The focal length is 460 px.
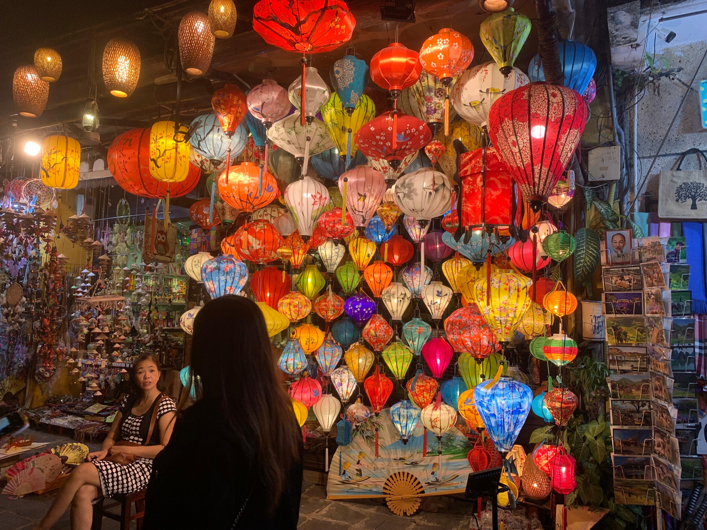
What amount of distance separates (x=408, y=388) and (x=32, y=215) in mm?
5141

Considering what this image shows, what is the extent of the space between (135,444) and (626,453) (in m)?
3.34

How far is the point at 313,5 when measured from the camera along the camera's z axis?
2092mm

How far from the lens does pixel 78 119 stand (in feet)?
14.9

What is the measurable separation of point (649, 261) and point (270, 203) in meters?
3.02

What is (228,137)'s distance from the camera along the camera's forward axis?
10.2 feet

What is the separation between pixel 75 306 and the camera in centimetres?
687

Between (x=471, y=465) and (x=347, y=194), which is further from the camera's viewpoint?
(x=471, y=465)

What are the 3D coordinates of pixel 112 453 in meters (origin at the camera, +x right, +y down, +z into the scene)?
(-1.50, 1.17, 2.89)

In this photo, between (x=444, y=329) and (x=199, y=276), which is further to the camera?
(x=444, y=329)

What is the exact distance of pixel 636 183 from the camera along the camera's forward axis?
4562 mm

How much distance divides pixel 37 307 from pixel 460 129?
6772 millimetres

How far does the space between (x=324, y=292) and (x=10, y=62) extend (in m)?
3.91

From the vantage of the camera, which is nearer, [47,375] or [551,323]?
[551,323]

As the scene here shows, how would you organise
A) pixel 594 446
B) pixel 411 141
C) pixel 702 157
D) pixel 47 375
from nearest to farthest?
pixel 411 141, pixel 594 446, pixel 702 157, pixel 47 375

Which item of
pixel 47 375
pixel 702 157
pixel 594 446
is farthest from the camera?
pixel 47 375

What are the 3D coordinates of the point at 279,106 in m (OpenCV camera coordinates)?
(-0.46, -0.99, 2.90)

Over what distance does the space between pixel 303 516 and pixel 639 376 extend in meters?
3.04

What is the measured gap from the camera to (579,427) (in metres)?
3.64

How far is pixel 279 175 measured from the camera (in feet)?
12.0

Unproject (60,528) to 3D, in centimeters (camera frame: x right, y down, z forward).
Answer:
(-240, 216, 379)

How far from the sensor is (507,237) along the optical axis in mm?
2896

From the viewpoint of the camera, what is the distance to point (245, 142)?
11.2 ft
